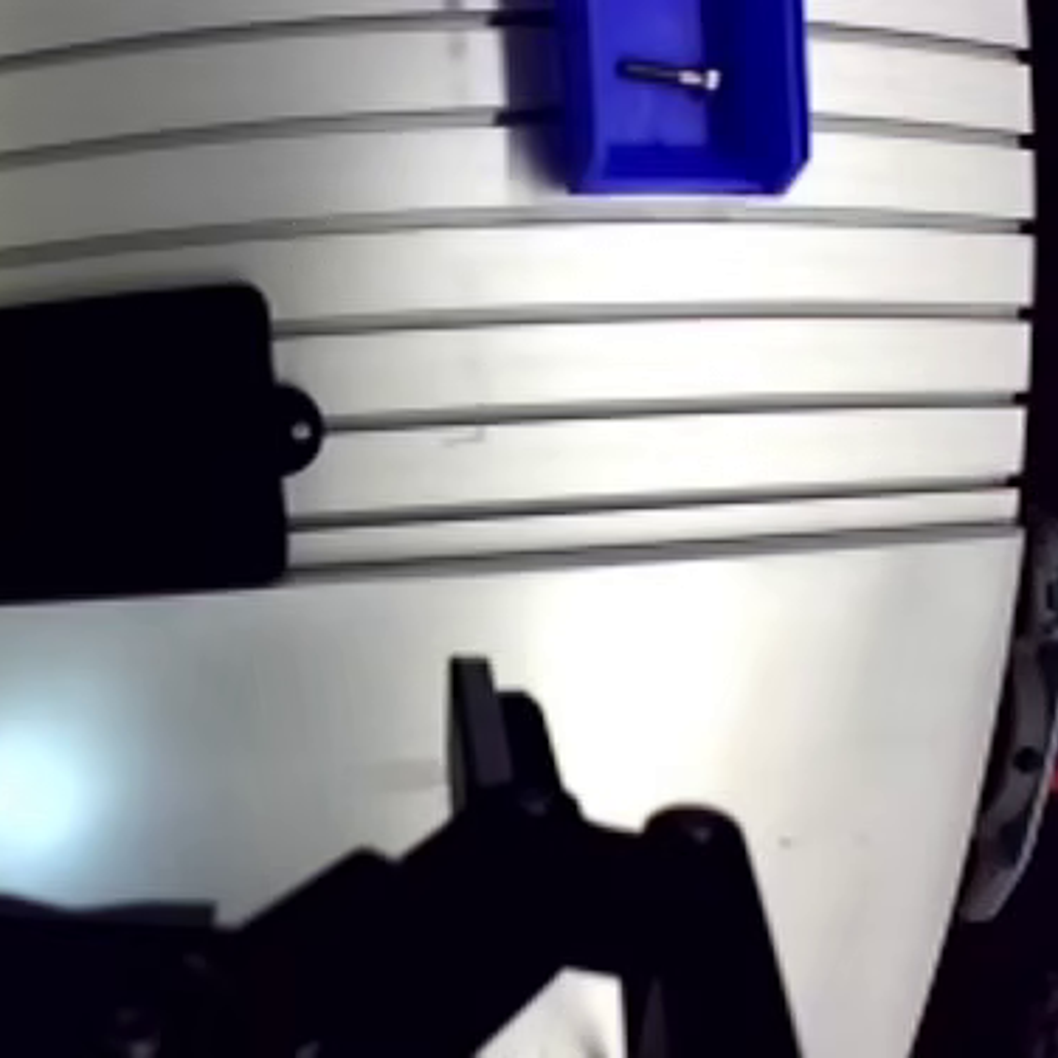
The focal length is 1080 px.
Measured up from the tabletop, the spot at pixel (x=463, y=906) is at 44.4 cm.
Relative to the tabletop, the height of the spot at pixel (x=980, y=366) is 0.0 cm.
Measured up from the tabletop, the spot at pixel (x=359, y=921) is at 44.9 cm.
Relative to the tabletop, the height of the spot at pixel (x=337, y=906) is 44.6 cm.
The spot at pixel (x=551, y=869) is 43.2 cm above the tabletop.
